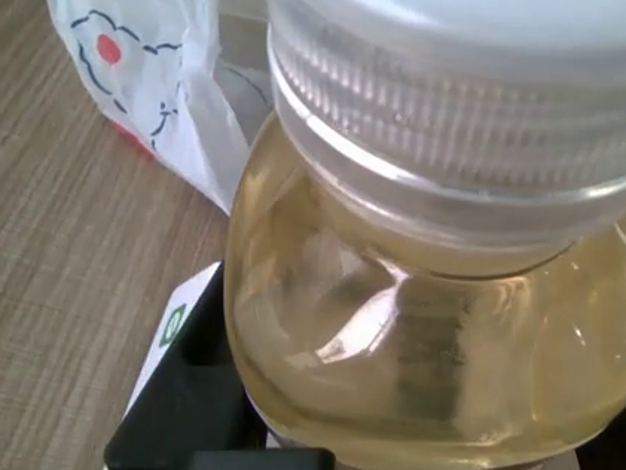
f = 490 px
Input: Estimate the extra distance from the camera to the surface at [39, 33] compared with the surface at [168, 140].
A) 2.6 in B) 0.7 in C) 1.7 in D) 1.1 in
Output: C)
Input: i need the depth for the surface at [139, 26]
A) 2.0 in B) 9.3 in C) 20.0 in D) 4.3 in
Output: B)
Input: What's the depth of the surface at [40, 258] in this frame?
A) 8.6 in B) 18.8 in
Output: A)
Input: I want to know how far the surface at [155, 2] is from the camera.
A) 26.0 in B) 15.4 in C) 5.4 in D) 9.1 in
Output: D)
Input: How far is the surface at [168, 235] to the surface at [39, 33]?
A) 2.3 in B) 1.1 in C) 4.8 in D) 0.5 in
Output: C)
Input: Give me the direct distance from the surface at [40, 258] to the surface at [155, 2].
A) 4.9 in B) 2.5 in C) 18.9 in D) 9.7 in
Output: A)
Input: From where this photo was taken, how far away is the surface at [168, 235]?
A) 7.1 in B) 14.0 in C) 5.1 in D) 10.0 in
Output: D)
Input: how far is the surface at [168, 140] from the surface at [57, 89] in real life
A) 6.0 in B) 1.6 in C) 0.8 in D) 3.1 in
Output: D)
